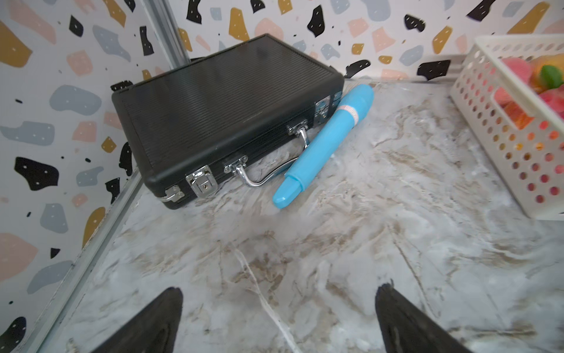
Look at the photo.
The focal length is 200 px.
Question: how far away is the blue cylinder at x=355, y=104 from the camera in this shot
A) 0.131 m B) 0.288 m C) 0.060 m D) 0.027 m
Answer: B

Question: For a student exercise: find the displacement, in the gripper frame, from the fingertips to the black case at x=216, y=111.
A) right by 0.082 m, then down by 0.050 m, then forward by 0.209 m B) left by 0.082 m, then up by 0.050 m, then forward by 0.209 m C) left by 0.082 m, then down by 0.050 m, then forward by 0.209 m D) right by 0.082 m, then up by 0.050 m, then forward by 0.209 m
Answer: B

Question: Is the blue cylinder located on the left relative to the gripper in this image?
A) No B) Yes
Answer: A

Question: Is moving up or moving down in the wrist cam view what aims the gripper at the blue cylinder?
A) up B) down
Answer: A

